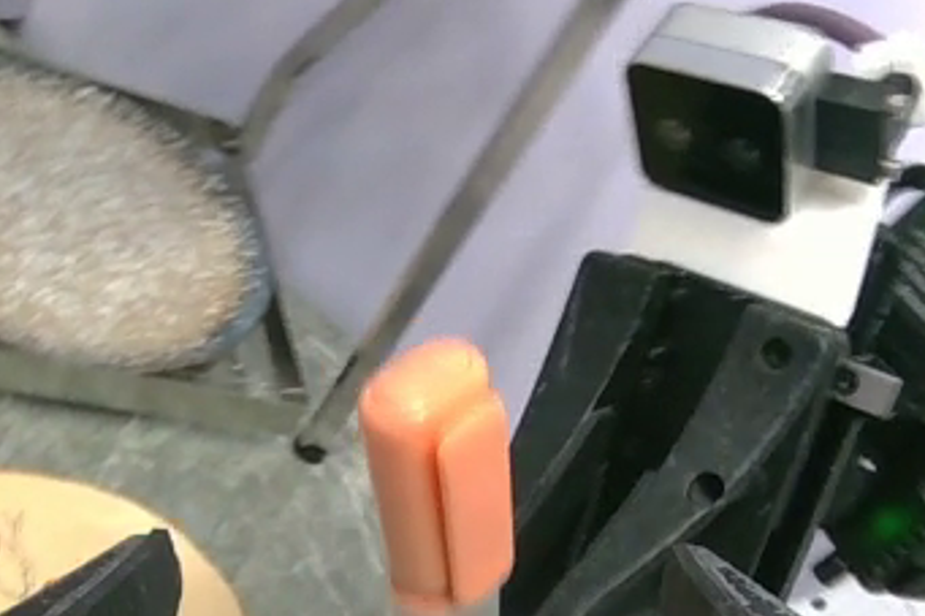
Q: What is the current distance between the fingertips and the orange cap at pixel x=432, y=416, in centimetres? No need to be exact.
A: 2 centimetres
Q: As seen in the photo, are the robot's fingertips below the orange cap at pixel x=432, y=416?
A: yes
